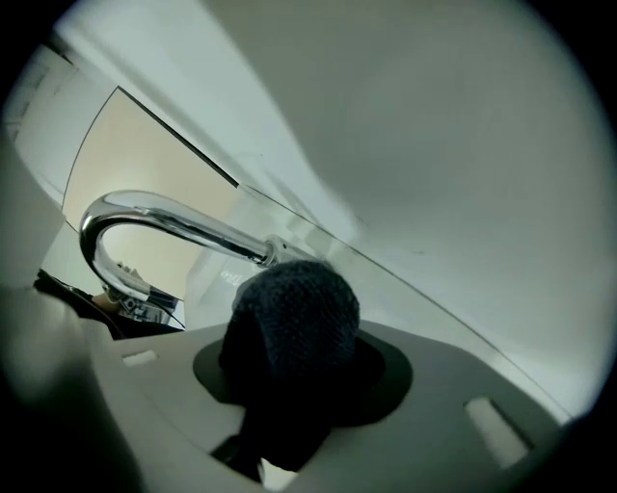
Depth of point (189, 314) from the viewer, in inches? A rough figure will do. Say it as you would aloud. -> Sixteen inches
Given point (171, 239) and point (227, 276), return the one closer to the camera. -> Point (227, 276)
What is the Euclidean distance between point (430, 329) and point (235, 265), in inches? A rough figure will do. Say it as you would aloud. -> Twenty inches
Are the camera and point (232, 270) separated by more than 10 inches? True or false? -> True
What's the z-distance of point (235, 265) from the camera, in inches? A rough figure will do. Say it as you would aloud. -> Eighteen inches
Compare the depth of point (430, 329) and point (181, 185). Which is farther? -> Point (181, 185)
